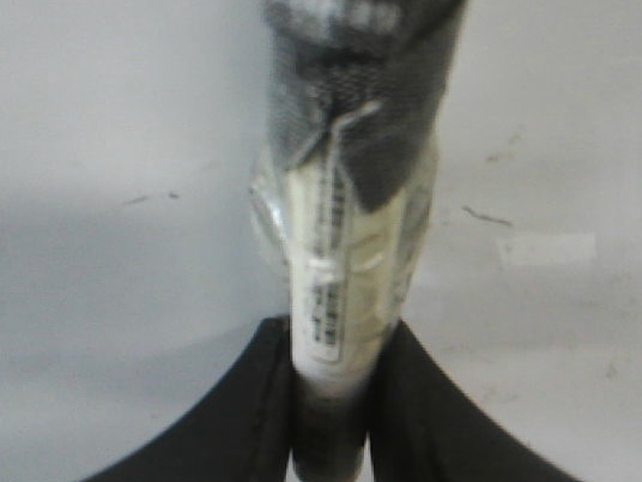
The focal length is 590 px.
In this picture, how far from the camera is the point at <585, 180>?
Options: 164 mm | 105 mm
105 mm
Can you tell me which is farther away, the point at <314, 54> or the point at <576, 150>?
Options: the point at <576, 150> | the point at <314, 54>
the point at <576, 150>
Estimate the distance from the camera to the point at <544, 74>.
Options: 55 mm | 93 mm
93 mm
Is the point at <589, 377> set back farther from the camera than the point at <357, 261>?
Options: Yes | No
Yes
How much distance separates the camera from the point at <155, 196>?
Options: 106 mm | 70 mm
106 mm
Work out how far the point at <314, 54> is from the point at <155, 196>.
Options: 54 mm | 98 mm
54 mm
